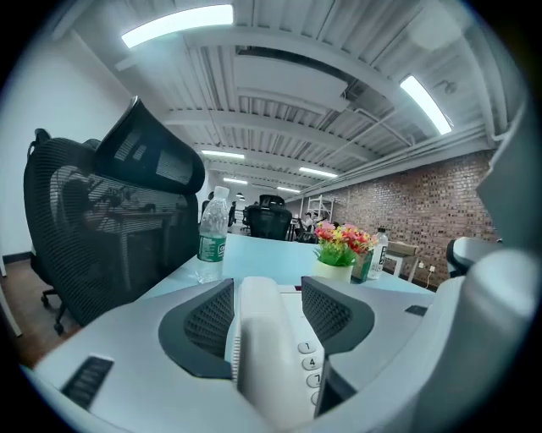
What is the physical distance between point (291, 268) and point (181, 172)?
47.3 cm

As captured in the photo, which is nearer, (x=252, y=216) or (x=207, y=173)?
(x=252, y=216)

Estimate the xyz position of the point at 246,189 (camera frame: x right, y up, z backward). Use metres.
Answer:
(-0.922, 0.970, -4.829)

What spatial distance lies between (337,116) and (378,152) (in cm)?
187.1

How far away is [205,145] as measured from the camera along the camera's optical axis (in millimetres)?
3604

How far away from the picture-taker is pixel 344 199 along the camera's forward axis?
439.9 cm

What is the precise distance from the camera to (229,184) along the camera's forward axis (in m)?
4.71

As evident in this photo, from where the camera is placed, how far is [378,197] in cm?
299.3

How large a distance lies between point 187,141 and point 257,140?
2150 millimetres

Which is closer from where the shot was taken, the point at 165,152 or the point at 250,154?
the point at 165,152

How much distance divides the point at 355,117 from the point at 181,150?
3.02 m

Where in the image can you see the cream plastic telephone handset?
[258, 360]

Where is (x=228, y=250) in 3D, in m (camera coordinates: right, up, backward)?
(-0.180, -0.153, -0.517)

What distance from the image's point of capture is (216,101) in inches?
73.48

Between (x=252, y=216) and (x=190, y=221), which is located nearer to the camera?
(x=190, y=221)

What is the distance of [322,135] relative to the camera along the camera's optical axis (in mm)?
2553

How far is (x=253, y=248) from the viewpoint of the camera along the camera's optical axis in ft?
2.05

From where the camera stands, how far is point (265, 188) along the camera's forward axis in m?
4.94
